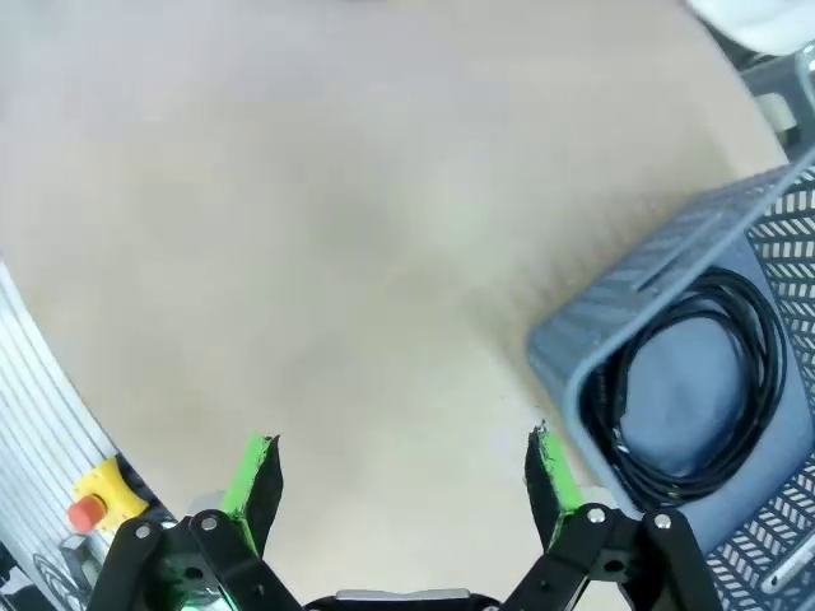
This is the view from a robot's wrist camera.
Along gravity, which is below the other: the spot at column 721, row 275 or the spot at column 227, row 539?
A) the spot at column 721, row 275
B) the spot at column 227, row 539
A

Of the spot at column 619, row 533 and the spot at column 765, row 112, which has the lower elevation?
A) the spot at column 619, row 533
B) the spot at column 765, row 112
B

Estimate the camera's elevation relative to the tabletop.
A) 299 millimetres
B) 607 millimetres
A

